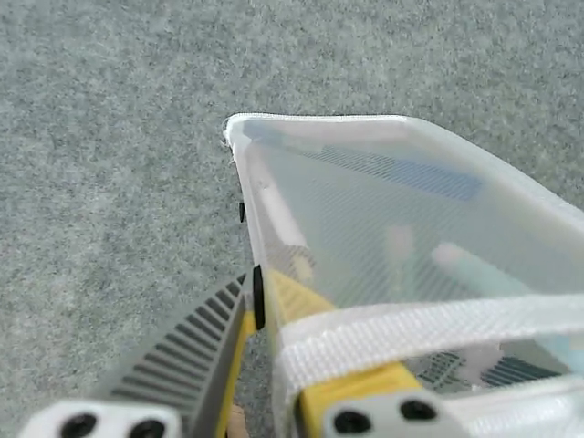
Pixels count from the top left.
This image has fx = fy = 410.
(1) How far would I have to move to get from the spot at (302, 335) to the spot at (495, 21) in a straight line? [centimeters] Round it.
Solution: about 31 cm
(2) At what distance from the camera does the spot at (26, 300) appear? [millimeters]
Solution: about 238 mm
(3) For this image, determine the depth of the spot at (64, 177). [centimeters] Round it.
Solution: about 24 cm
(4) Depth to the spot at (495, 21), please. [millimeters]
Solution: about 300 mm
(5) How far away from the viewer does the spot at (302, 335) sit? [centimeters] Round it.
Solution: about 9 cm
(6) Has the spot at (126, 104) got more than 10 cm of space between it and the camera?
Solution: yes
